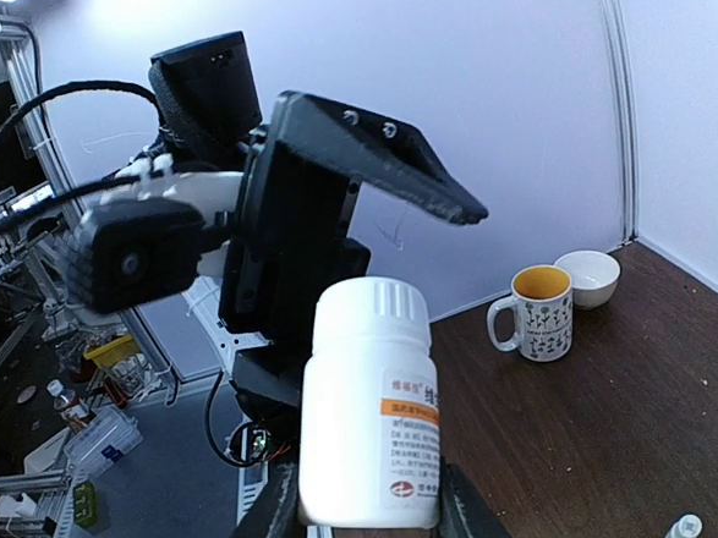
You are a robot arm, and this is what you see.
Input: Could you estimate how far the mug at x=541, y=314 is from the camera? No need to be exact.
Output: The mug at x=541, y=314 sits about 0.52 meters away.
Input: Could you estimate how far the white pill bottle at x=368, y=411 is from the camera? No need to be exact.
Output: The white pill bottle at x=368, y=411 sits about 0.08 meters away.
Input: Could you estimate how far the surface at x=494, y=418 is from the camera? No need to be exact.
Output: The surface at x=494, y=418 sits about 0.51 meters away.
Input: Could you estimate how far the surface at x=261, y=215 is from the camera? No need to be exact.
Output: The surface at x=261, y=215 sits about 0.16 meters away.
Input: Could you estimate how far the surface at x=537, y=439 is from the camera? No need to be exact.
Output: The surface at x=537, y=439 sits about 0.46 meters away.
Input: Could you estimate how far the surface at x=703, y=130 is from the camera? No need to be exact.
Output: The surface at x=703, y=130 sits about 0.49 meters away.
